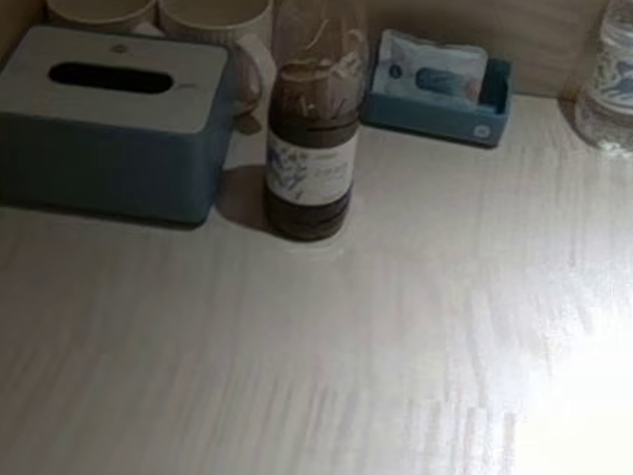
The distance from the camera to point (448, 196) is 29 inches.
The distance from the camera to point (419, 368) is 25 inches.
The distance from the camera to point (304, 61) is 23 inches.
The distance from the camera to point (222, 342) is 25 inches.
